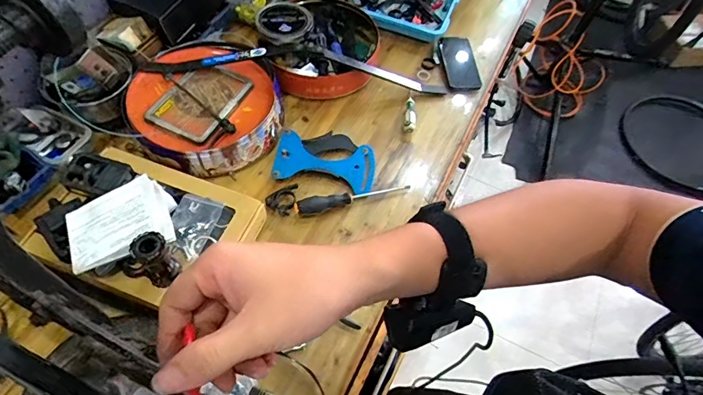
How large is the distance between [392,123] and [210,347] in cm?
78.9

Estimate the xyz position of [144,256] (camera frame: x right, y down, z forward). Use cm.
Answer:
(-28.3, 8.1, 58.6)

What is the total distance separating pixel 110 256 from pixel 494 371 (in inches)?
52.34

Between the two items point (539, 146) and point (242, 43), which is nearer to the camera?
point (242, 43)

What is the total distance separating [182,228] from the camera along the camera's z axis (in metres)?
0.706

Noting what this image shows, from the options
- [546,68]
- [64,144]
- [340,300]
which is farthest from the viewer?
[546,68]

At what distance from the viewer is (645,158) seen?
2209mm

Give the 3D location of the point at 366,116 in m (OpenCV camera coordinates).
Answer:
(0.034, -0.182, 0.957)

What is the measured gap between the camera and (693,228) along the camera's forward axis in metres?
0.279

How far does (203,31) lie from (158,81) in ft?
0.633

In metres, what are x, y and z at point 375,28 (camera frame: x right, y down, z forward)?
(0.057, -0.407, 1.031)

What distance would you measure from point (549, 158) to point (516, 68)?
0.482 m

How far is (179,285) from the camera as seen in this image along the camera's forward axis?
25.8 centimetres

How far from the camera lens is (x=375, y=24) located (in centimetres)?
106.0

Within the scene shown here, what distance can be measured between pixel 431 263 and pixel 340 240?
20.20 inches

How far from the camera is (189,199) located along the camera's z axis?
0.720 metres

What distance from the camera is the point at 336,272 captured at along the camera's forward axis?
247 mm

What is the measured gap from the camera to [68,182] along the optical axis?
71.6cm

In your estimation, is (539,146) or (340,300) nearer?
(340,300)

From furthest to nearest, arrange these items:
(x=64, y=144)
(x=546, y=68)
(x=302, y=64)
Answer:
(x=546, y=68) > (x=302, y=64) > (x=64, y=144)

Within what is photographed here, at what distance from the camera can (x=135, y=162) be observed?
2.477 feet

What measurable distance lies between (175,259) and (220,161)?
8.32 inches

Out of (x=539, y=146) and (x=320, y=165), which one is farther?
(x=539, y=146)
